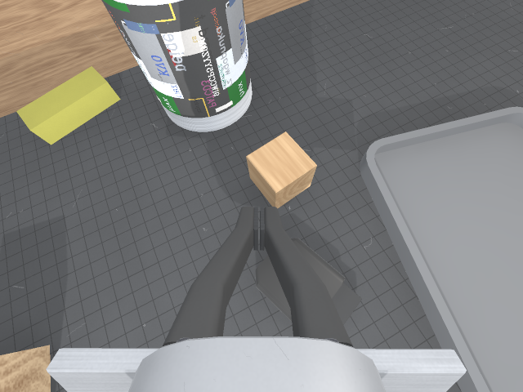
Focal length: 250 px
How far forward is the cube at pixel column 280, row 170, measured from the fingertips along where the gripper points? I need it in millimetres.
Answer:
Looking down the gripper's axis, the fingertips are behind the cube at pixel column 280, row 170 by 15 millimetres.
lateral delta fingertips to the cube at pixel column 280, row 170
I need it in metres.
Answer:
Taken left-right from the claw, the cube at pixel column 280, row 170 is located 0.012 metres to the right.
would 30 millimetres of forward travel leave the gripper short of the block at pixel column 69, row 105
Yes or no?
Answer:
Yes.
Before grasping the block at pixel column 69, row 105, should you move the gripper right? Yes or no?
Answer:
No.
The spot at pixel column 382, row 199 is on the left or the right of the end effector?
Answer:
From the hand's current position, the spot at pixel column 382, row 199 is to the right.
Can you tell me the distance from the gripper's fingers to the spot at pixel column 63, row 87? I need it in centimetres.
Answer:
The gap from the gripper tips to the spot at pixel column 63, row 87 is around 17.4 centimetres.
